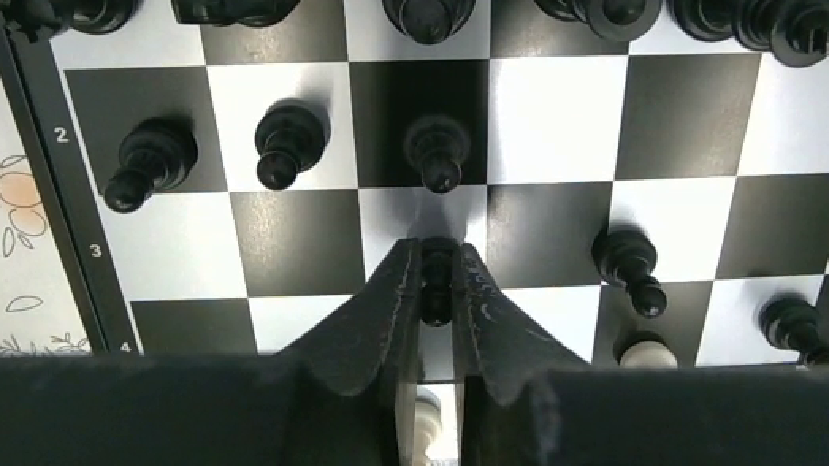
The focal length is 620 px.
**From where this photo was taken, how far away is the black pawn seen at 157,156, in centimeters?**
13.7

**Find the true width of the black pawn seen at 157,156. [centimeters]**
1.5

